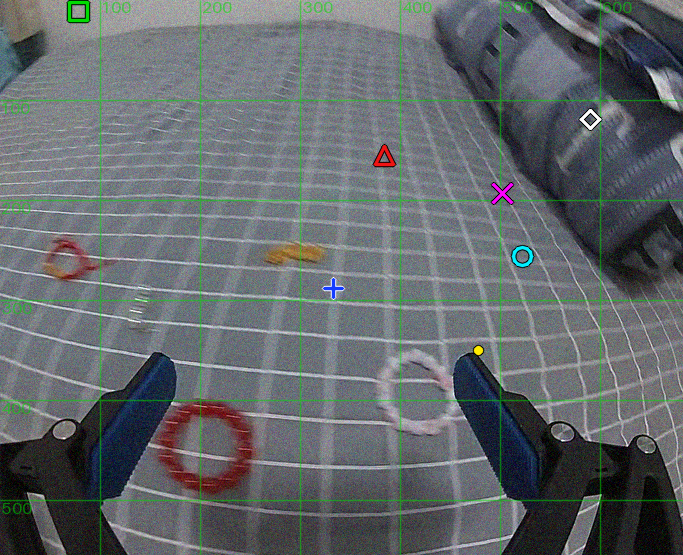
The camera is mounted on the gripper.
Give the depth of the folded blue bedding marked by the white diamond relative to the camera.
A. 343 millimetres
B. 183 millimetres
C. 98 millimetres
A
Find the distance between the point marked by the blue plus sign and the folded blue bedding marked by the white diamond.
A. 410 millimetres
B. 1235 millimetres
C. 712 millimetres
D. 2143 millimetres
A
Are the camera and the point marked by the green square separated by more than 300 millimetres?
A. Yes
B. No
A
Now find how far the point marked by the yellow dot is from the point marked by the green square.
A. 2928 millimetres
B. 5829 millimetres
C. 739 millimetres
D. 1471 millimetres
D
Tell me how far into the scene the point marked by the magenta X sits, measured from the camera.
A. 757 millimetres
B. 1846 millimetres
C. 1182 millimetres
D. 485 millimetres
D
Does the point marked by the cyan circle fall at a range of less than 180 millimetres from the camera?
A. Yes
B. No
B
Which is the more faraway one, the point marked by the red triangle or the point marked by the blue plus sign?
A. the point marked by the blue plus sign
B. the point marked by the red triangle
B
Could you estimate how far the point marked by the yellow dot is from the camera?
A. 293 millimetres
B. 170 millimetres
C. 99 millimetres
A
